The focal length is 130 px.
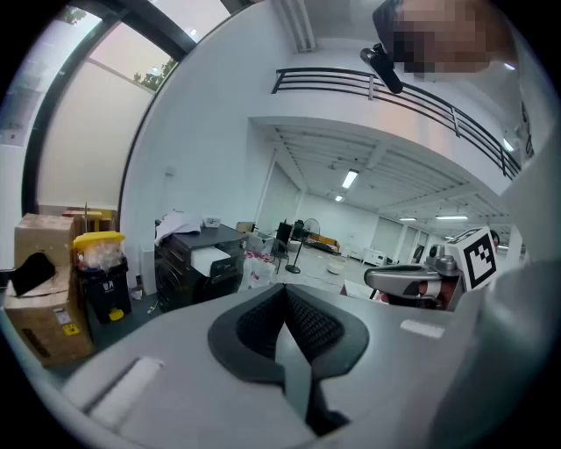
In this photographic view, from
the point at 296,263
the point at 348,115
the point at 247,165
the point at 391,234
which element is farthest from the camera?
the point at 391,234

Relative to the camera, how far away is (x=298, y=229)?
216.76 inches

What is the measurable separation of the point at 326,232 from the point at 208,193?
5.41 metres

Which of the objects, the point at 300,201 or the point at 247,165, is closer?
the point at 247,165

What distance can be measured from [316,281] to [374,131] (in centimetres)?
308.4

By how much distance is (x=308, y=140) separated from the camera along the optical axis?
2.26 meters

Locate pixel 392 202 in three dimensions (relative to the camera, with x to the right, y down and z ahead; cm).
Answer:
(366.2, -67.6, 360.6)

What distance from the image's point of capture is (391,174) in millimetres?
2184

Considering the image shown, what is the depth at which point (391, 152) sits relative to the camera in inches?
61.66

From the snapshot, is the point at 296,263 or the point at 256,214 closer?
the point at 256,214

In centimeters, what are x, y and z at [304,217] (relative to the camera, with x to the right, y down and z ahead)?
(109.1, -25.9, 611.6)

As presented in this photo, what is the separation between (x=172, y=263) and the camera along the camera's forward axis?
66.2cm

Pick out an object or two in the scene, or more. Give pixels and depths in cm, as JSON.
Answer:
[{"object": "dark boxy appliance", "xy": [200, 260], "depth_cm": 60.0}]

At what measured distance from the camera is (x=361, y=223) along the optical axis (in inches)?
217.04

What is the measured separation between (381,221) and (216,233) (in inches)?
270.84

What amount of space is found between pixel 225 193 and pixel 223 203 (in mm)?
156

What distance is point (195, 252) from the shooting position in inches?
24.90

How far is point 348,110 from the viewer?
116.2 cm
